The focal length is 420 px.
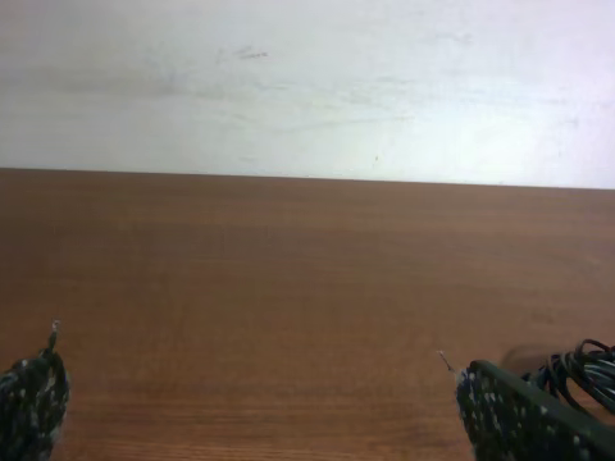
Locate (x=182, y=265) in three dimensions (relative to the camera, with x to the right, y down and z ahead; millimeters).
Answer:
(-127, 36, 413)

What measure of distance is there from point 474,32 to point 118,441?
0.583m

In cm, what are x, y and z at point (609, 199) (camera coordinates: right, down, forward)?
(43.6, -4.5, 63.7)

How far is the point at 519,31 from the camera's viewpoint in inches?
21.45

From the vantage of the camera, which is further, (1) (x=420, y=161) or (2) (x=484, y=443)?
(1) (x=420, y=161)

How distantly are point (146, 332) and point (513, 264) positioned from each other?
378 millimetres

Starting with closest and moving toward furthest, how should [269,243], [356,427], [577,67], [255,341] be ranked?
[356,427] → [255,341] → [269,243] → [577,67]

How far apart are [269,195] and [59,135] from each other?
32.5cm

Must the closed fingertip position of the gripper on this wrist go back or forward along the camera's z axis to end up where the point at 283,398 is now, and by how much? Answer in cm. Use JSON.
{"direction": "forward", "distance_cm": 19.4}

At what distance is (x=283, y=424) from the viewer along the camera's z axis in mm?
272

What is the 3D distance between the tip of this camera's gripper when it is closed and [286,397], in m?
0.213

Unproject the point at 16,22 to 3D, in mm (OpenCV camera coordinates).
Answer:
(-376, -269, 502)

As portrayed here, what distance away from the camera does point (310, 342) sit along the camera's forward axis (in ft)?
1.112

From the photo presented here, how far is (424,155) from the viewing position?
62.5cm

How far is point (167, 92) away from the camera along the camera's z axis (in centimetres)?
55.9

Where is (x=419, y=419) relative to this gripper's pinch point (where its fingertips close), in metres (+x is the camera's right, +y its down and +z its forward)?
(0.084, 0.094, 0.191)

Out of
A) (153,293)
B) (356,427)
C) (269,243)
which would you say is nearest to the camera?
(356,427)

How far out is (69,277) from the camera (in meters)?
0.384

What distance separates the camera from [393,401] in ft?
0.972

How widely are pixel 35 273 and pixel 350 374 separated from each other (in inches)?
12.30

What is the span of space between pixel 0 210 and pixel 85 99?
18.9 cm

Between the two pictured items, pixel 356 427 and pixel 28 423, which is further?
pixel 356 427

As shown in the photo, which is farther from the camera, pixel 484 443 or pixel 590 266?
pixel 590 266

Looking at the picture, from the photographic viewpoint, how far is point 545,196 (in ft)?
2.058

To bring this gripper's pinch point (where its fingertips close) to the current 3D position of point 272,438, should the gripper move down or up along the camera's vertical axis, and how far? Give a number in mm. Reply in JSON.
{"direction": "down", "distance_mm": 99}

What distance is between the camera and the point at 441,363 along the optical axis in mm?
331

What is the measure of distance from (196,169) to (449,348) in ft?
1.428
